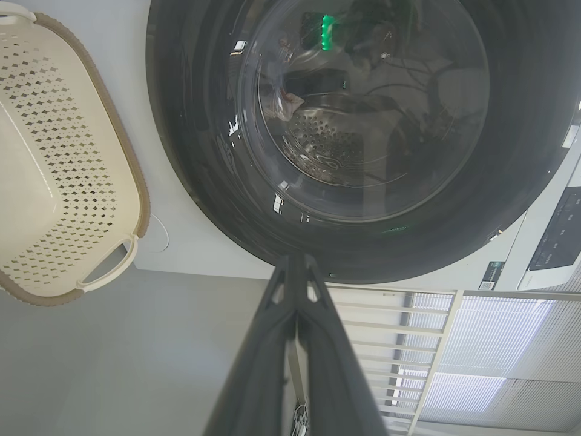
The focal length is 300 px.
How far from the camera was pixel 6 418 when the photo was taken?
1.294 ft

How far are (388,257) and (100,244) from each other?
387 millimetres

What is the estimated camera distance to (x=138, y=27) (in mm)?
308

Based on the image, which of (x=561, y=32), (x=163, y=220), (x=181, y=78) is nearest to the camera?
(x=561, y=32)

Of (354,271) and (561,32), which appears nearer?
(561,32)

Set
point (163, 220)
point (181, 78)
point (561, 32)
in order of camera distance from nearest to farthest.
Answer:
point (561, 32) < point (181, 78) < point (163, 220)

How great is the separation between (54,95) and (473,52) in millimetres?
467

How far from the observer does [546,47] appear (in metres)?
0.23

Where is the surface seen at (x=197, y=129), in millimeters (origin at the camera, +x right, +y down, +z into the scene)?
(-107, -102, 341)

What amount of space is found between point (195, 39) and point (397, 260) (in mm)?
355

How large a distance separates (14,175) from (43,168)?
1.63 inches

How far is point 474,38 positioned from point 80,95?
0.43 m

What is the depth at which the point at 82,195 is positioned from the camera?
0.41 m

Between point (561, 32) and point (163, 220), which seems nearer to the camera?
point (561, 32)

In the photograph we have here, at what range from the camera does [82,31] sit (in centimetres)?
31.3

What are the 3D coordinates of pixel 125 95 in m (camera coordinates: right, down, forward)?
(-0.198, -0.146, 0.353)

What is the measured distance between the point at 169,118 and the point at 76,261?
0.22 meters

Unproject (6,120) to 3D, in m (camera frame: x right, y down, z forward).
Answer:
(-0.354, -0.121, 0.360)

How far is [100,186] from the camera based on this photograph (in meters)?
0.41

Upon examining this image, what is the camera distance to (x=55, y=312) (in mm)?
482

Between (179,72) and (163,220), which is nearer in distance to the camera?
(179,72)

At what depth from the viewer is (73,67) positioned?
0.33 m

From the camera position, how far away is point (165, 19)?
27.2cm
